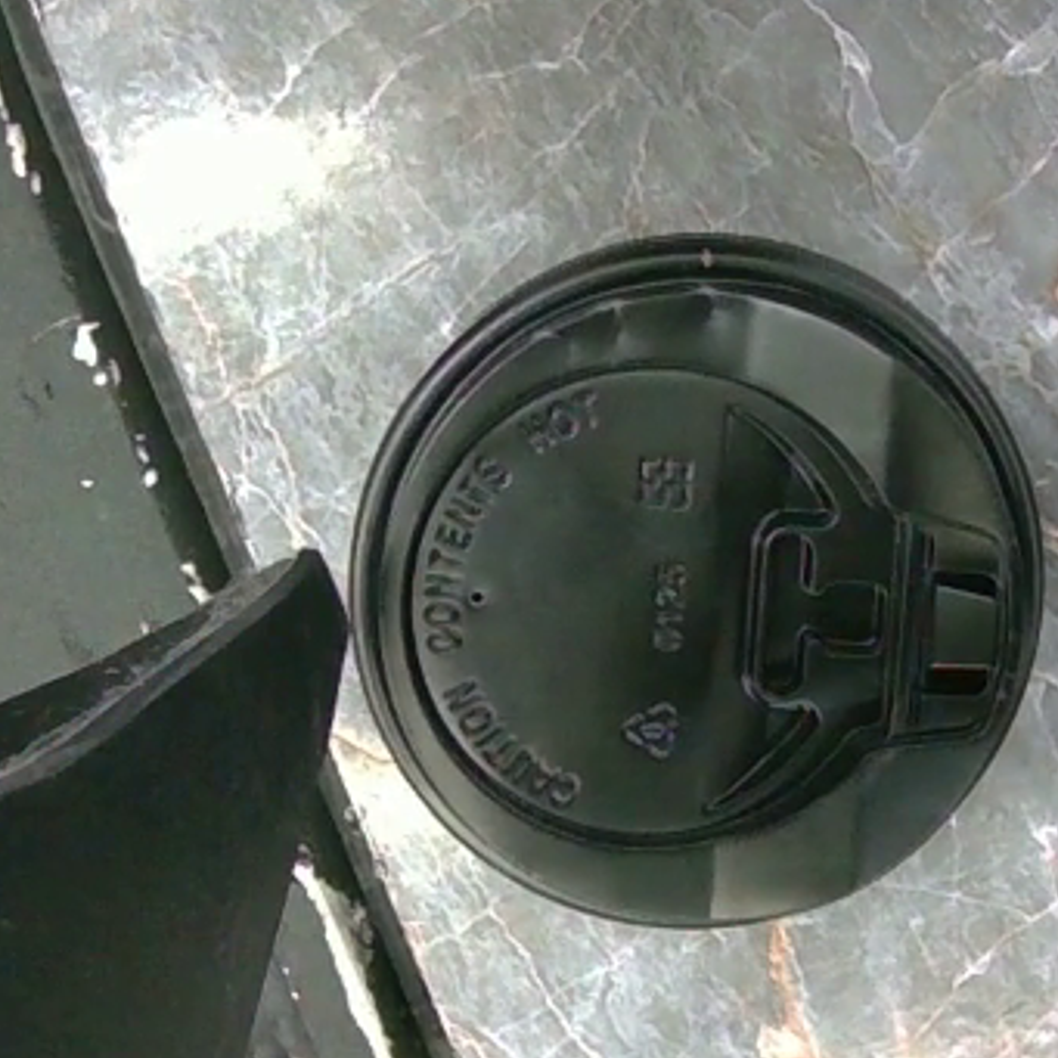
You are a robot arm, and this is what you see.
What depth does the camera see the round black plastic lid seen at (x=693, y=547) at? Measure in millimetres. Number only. 148
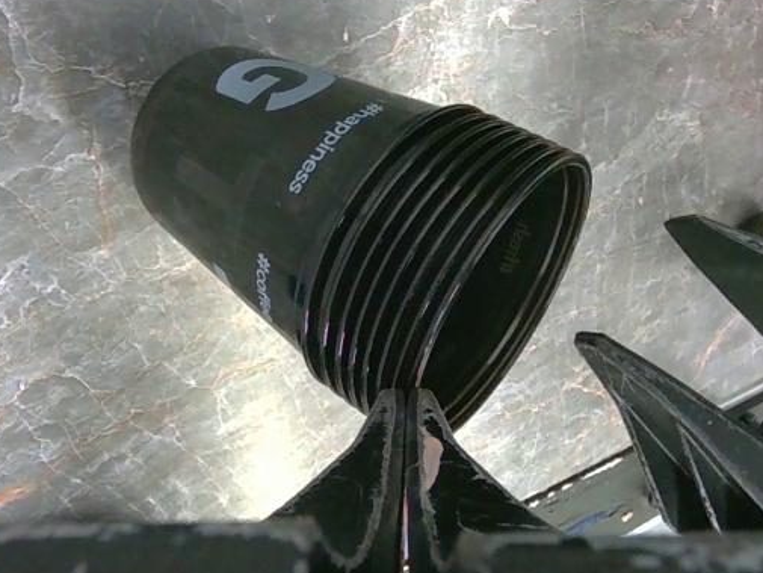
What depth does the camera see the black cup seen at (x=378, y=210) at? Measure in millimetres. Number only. 143
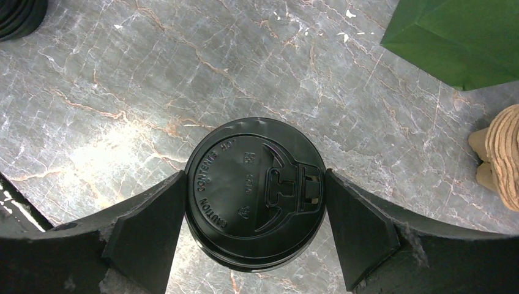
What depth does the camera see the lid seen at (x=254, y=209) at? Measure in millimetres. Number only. 145
